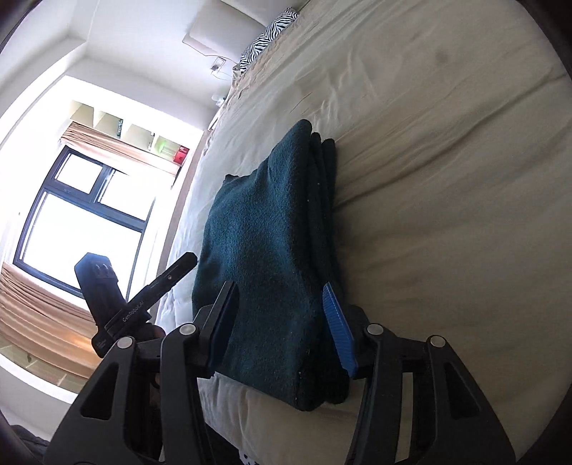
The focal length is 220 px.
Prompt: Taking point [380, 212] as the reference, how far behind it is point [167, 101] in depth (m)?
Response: 1.60m

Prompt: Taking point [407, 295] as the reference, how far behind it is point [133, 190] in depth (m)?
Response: 2.16m

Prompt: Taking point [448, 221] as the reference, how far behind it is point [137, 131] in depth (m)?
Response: 1.96m

